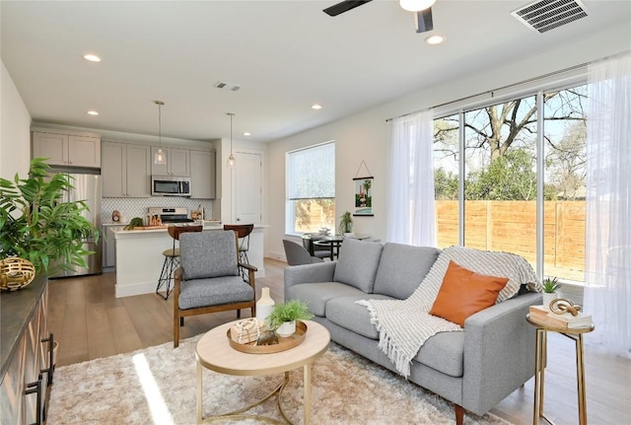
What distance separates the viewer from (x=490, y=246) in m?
3.96

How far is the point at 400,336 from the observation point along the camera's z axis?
210cm

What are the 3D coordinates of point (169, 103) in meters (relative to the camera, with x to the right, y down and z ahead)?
(-2.08, -1.55, 4.80)

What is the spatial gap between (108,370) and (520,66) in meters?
4.58

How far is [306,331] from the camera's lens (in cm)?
202

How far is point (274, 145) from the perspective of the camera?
7.76 meters

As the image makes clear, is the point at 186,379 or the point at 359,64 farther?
the point at 359,64

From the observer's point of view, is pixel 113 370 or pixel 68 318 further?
pixel 68 318

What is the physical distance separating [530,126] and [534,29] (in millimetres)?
1079

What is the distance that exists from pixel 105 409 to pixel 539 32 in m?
4.26

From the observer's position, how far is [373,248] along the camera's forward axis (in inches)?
125

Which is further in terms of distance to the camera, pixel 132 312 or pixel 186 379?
pixel 132 312

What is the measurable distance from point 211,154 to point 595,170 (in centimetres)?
678

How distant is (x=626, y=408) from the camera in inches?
80.5

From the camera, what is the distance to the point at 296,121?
5.98 meters

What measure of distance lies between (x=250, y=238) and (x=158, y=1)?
372cm

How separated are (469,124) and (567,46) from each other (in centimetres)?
119

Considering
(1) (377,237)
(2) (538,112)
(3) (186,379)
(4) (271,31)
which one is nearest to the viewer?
(3) (186,379)

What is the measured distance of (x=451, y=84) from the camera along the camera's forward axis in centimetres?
410

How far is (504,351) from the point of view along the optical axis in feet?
6.19

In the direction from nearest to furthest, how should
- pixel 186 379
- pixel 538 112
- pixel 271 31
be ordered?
pixel 186 379
pixel 271 31
pixel 538 112

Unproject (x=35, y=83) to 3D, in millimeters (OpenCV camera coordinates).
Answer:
(-3306, -1522, 3992)

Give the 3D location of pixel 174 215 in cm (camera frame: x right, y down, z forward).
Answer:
(-305, 6, 730)
